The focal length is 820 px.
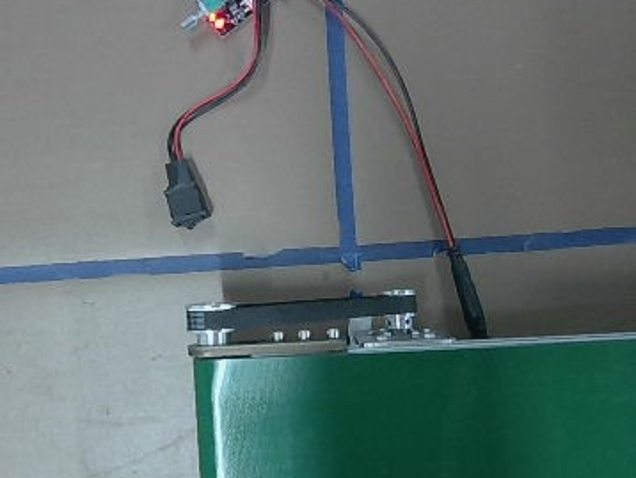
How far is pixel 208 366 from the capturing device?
1.347 feet

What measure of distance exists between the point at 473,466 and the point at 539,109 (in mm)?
209

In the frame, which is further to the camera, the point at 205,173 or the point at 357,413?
the point at 205,173

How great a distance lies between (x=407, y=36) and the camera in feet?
1.594

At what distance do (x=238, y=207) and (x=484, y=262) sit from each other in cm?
14.7

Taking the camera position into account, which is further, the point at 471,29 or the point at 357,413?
the point at 471,29

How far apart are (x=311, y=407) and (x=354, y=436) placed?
1.03 inches

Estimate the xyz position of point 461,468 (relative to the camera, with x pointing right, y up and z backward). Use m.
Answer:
(0.073, -0.116, -0.413)

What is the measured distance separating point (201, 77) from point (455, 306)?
7.83 inches

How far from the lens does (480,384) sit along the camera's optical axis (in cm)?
41.3

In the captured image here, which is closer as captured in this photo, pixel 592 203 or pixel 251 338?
pixel 251 338

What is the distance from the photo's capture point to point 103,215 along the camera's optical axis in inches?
18.99

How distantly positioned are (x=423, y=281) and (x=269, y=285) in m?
0.091

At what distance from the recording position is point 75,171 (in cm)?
48.2

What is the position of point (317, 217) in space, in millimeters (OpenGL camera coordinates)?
(-1, 12, -485)

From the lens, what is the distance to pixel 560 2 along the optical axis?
48.7 centimetres

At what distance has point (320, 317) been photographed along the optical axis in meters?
0.425

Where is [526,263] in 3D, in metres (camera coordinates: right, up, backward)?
(0.122, -0.015, -0.486)

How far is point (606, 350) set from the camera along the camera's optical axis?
0.415 meters

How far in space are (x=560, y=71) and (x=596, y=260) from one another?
0.362 ft

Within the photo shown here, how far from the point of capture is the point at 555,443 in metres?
0.414
